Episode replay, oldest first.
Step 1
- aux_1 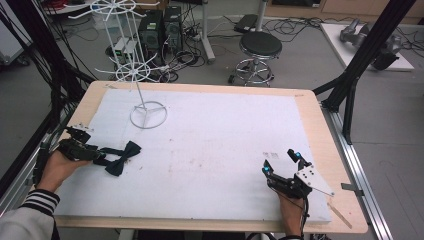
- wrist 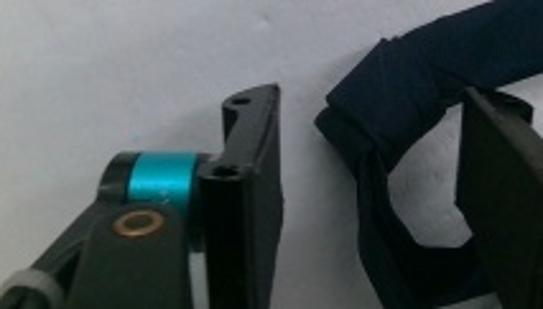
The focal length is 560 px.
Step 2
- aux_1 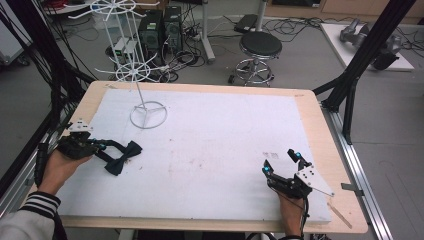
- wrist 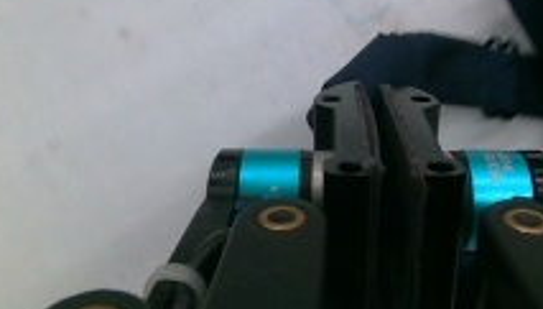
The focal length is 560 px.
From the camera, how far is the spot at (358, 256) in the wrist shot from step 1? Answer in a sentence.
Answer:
The spot at (358, 256) in the wrist shot from step 1 sits 11.8 cm from the camera.
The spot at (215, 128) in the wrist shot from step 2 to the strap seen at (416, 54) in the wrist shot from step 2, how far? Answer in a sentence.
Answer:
The distance separating the spot at (215, 128) in the wrist shot from step 2 and the strap seen at (416, 54) in the wrist shot from step 2 is roughly 6.2 cm.
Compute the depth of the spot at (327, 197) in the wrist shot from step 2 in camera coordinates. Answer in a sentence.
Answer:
The camera is separated from the spot at (327, 197) in the wrist shot from step 2 by 8.2 cm.
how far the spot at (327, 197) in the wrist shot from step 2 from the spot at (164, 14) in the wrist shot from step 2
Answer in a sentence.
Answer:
The actual distance between the spot at (327, 197) in the wrist shot from step 2 and the spot at (164, 14) in the wrist shot from step 2 is close to 11.7 cm.
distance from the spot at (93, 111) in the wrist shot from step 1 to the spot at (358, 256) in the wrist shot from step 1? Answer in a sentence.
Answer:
Measured in 3D, the distance from the spot at (93, 111) in the wrist shot from step 1 to the spot at (358, 256) in the wrist shot from step 1 is 6.7 cm.
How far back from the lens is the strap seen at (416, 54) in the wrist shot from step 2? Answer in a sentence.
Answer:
From where the picture was taken, the strap seen at (416, 54) in the wrist shot from step 2 is about 15.6 cm away.
